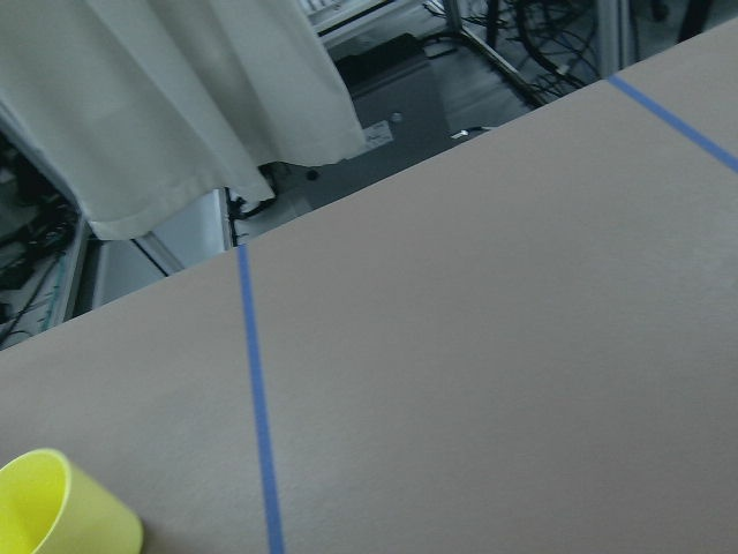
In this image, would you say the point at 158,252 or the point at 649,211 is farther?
the point at 158,252

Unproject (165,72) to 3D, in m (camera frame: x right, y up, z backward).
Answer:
(-0.336, 0.342, -0.882)

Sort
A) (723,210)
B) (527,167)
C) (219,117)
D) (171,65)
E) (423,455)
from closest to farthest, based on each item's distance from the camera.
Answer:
(423,455), (723,210), (527,167), (171,65), (219,117)

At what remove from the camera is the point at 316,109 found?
0.996 meters

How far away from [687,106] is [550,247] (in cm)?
18.2

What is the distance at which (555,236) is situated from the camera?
411 mm

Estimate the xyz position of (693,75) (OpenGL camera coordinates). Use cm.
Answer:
(28.5, 17.9, -46.8)

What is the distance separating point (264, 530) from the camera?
34.0cm

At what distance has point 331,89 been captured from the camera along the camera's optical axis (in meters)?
0.979

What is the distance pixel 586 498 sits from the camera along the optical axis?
11.36 inches

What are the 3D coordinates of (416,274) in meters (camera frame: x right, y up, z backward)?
(0.039, 0.004, -0.435)

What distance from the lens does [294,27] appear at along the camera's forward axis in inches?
35.42

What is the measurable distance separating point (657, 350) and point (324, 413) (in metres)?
0.221

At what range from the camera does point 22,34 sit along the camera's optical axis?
34.72 inches

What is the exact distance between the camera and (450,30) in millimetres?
2171

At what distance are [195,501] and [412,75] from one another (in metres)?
1.165

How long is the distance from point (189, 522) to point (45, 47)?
35.17 inches

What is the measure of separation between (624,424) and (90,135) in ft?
3.373

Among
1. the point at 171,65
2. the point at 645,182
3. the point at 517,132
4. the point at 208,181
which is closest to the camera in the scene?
the point at 645,182

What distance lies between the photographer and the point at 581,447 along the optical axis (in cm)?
30.6

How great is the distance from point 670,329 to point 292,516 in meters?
0.264

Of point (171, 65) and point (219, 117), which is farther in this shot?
point (219, 117)

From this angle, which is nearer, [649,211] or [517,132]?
[649,211]
